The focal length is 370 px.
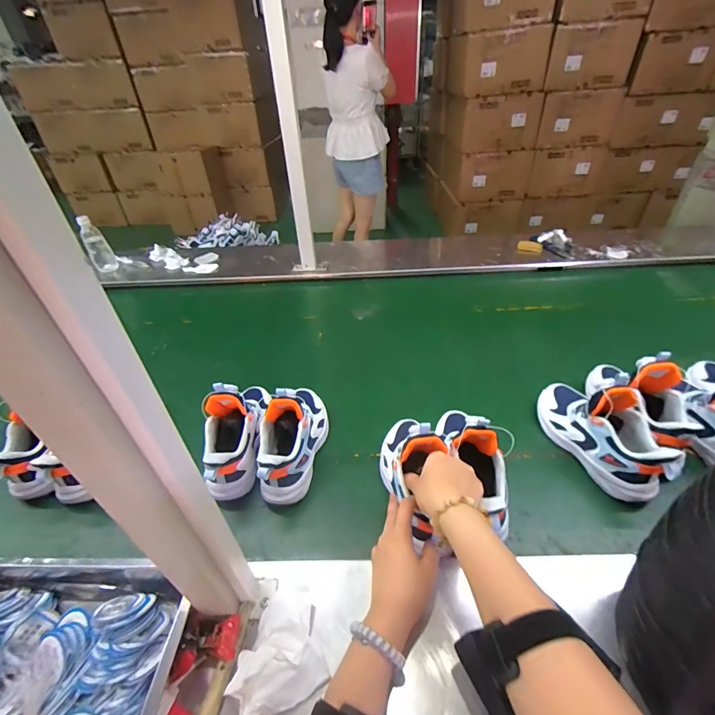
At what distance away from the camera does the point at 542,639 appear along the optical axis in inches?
10.31

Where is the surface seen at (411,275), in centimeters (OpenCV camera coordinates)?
(15.4, -23.4, 104.6)

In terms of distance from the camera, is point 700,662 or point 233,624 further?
point 233,624

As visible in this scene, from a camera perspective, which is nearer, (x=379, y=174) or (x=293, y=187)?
(x=293, y=187)

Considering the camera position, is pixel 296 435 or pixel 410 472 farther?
pixel 296 435

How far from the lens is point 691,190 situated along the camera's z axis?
1.43 m

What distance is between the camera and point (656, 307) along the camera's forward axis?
0.87m

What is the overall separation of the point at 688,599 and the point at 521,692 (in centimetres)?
17.0

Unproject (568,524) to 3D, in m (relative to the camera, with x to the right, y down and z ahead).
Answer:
(0.293, 0.231, 0.510)

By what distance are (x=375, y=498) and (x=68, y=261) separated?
0.47 meters

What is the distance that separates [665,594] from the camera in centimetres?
32.3

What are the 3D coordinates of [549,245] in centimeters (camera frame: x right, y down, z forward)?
(58.7, -34.3, 112.0)

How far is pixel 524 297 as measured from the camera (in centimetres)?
97.3

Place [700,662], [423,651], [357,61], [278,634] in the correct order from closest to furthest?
[700,662] < [278,634] < [423,651] < [357,61]

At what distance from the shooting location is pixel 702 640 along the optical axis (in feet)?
0.95

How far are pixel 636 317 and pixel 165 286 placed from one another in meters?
1.29

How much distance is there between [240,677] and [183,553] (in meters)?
0.13

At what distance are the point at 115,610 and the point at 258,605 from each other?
150mm

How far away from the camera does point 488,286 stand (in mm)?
1006

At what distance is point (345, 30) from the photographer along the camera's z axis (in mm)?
1578

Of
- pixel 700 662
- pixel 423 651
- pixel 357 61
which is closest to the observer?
pixel 700 662

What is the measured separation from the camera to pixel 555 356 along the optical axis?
82.0cm

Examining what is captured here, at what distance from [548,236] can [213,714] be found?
131.0cm
